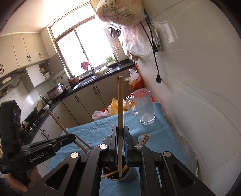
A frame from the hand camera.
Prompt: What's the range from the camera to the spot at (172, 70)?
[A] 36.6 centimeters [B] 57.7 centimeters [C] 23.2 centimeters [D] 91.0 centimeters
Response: [A] 36.6 centimeters

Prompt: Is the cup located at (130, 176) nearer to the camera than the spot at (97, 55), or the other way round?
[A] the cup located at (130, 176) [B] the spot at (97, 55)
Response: [A] the cup located at (130, 176)

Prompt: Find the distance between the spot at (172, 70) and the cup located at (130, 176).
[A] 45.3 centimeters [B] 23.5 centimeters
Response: [A] 45.3 centimeters

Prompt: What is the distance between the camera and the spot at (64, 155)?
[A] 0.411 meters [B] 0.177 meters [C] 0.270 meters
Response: [A] 0.411 meters

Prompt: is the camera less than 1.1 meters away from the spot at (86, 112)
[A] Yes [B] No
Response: [B] No

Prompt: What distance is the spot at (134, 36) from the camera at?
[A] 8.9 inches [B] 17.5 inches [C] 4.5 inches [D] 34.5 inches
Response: [B] 17.5 inches

